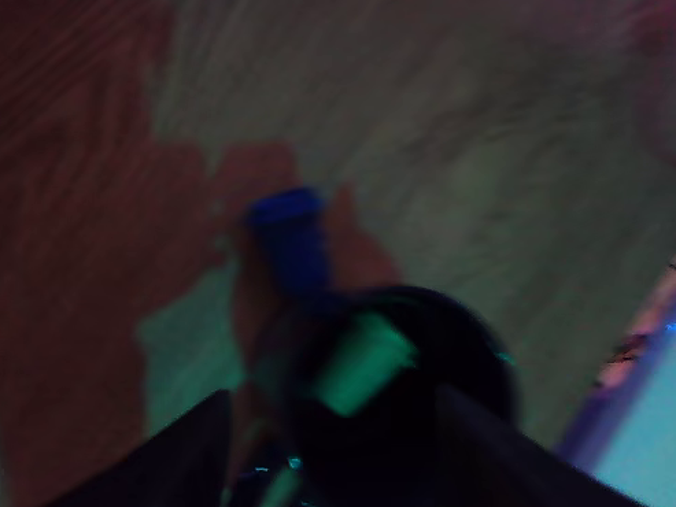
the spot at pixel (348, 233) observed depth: 300mm
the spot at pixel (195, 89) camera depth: 286mm
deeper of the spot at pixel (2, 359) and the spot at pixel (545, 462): the spot at pixel (2, 359)
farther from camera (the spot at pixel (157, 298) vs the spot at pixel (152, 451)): the spot at pixel (157, 298)
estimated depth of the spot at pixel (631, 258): 337mm
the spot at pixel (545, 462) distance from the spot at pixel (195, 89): 241mm
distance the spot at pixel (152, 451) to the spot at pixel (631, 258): 305mm
